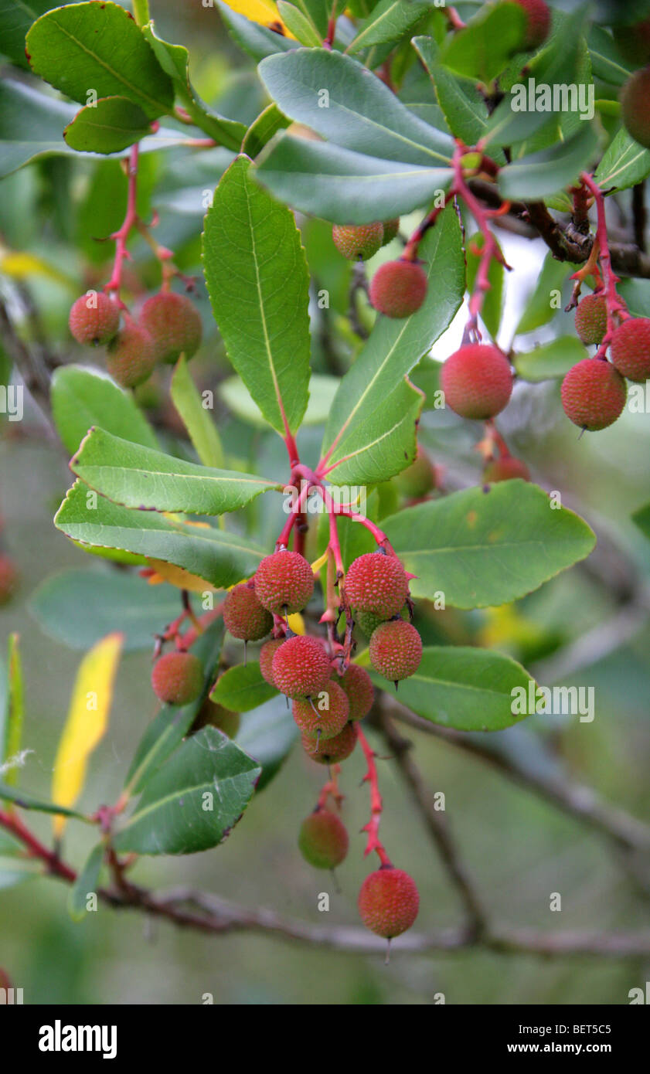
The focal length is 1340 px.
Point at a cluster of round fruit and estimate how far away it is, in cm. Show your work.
Pixel: (139, 336)
Opposite edges: (70, 329), (200, 335)
Apparent size = sqrt((200 - 70)^2 + (335 - 329)^2) = 130 px
Physical size ≈ 3.7 cm
Depth = focal length * physical size / apparent size = 1340 * 3.7 / 130 = 38.1 cm
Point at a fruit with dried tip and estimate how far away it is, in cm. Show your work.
Pixel: (388, 901)
Opposite edges: (387, 939), (390, 866)
Apparent size = sqrt((390 - 387)^2 + (939 - 866)^2) = 73 px
Physical size ≈ 1.9 cm
Depth = focal length * physical size / apparent size = 1340 * 1.9 / 73 = 34.9 cm
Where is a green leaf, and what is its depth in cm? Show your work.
Pixel: (259, 294)
Opposite edges: (233, 163), (287, 429)
Apparent size = sqrt((287 - 233)^2 + (429 - 163)^2) = 271 px
Physical size ≈ 6.9 cm
Depth = focal length * physical size / apparent size = 1340 * 6.9 / 271 = 34.1 cm
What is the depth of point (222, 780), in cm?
34.0
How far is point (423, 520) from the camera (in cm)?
37.2
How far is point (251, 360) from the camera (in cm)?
34.9
